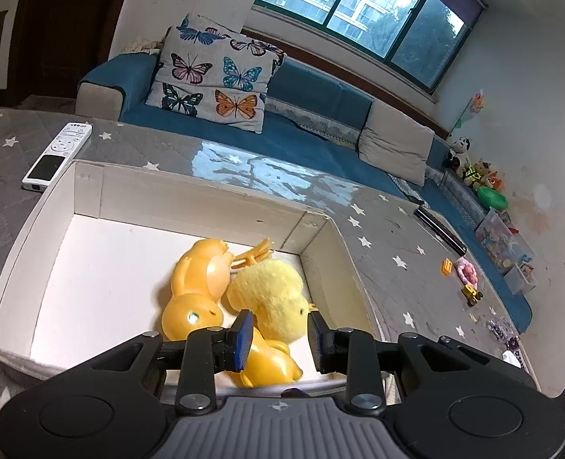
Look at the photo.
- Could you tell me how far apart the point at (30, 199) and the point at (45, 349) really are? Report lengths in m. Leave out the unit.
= 0.186
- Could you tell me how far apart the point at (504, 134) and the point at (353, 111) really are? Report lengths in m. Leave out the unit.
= 1.321
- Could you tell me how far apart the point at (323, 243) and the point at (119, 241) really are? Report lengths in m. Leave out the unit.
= 0.214
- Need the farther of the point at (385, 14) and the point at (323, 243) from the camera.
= point at (385, 14)
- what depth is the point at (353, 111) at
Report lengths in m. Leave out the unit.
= 1.805
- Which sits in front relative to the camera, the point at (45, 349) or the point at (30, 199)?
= point at (45, 349)
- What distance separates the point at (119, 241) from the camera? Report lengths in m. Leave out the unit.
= 0.252
